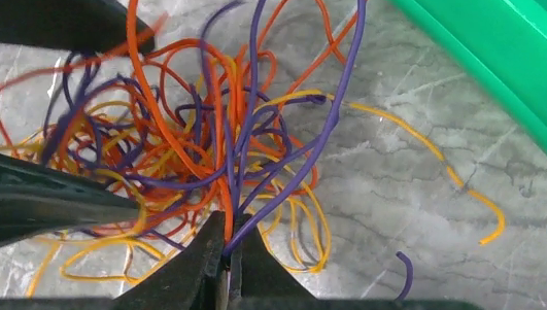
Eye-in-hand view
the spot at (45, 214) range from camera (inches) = 4.7
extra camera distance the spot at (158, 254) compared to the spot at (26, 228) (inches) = 3.4
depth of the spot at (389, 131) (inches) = 7.0
